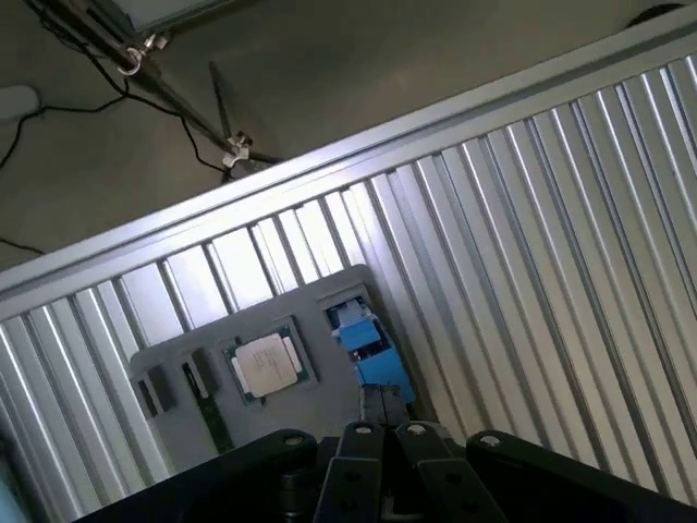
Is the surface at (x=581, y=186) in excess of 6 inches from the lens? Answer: Yes
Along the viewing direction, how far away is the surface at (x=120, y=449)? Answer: 13.7 inches
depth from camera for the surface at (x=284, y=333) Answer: 12.9 inches
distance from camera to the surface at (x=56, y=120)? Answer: 45.5 inches
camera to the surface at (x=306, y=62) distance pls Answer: 45.5 inches
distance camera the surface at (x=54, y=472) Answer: 13.7 inches
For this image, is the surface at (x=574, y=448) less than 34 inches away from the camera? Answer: Yes
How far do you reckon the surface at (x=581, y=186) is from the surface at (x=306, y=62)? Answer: 38.9 inches
